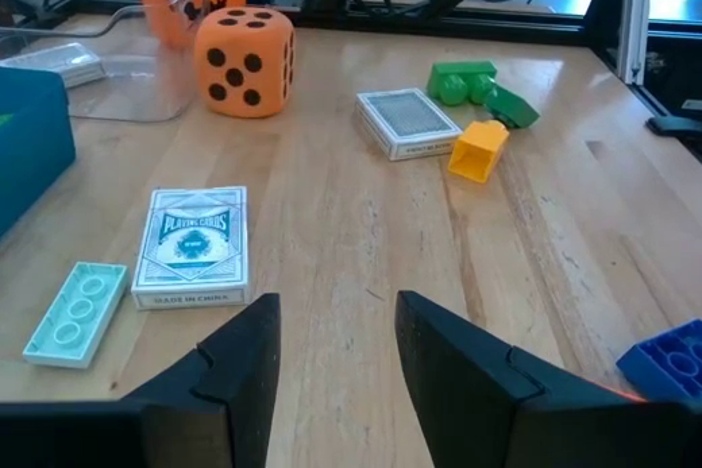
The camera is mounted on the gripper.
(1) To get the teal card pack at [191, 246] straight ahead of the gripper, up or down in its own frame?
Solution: In the gripper frame, pointing straight at the teal card pack at [191, 246] requires the gripper to move down.
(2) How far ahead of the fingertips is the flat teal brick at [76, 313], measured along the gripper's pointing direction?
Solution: 11.2 cm.
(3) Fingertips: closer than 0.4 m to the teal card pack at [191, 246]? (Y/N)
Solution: Y
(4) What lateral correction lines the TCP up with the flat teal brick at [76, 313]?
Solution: For the flat teal brick at [76, 313]: 13.1 cm left.
